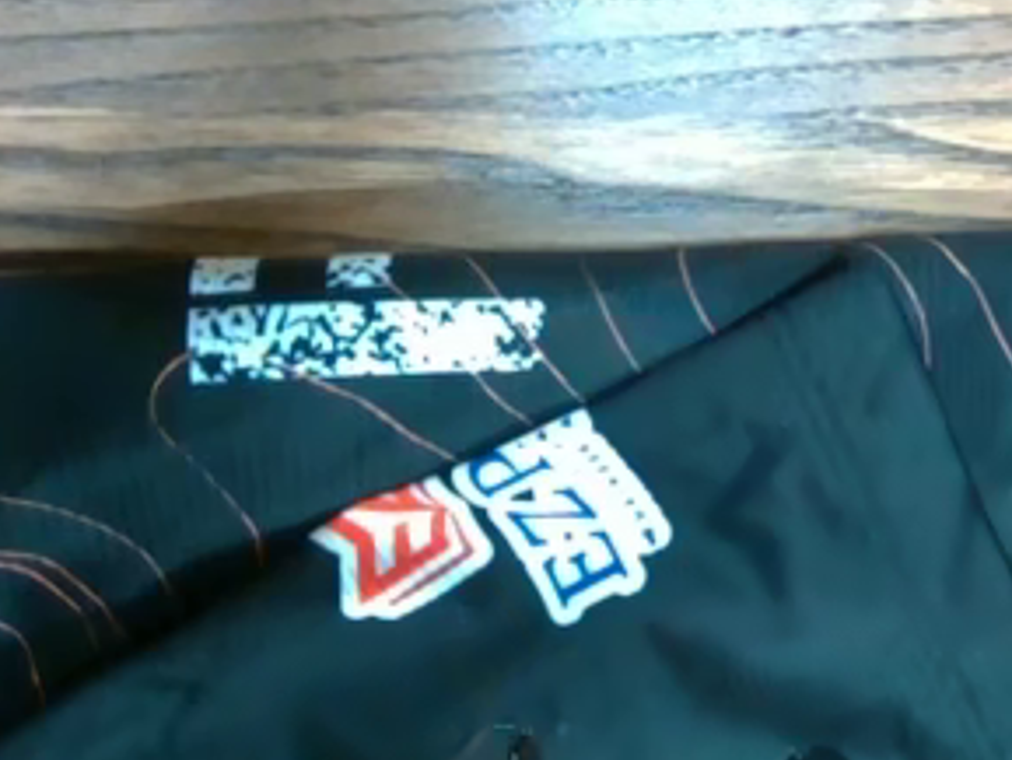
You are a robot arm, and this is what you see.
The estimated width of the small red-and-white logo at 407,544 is 0.023 m.
